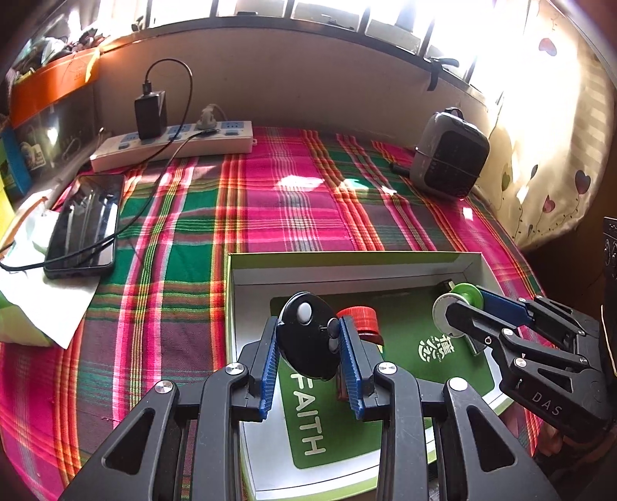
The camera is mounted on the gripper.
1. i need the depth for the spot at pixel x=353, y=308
~0.144 meters
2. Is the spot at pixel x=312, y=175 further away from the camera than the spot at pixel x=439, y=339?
Yes
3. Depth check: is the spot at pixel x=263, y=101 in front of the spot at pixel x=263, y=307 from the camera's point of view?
No
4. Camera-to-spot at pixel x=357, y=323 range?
~0.137 meters
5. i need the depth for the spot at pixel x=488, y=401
~0.136 meters
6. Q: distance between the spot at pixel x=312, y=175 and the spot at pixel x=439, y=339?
~0.237 meters
